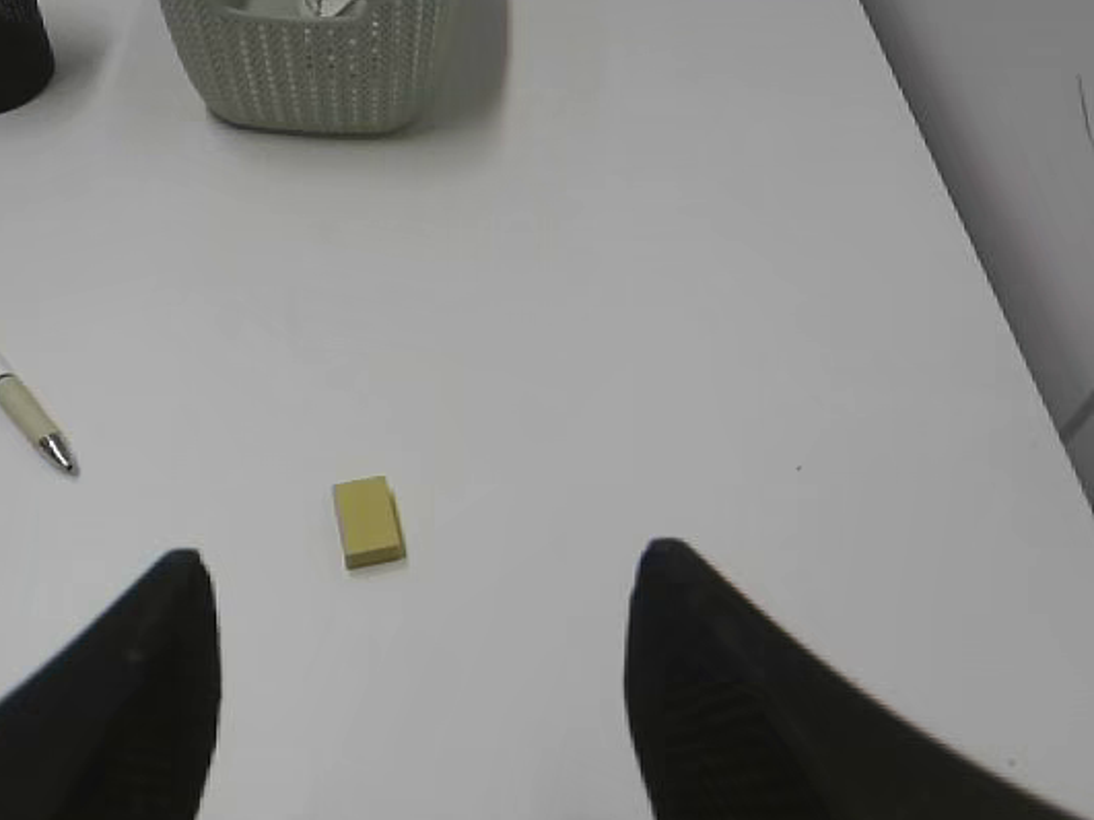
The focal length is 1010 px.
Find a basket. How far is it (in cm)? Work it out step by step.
Position in the image: (322, 50)
Edges: (176, 47), (446, 47)
Apparent span = 446 - 176 = 270 px
Actual span ≈ 13.2 cm
Distance from the camera = focal length · actual span / apparent span = 1010 · 13.2 / 270 = 49.4 cm
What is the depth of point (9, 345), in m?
0.437
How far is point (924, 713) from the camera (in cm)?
34.6
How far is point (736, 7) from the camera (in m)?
0.606
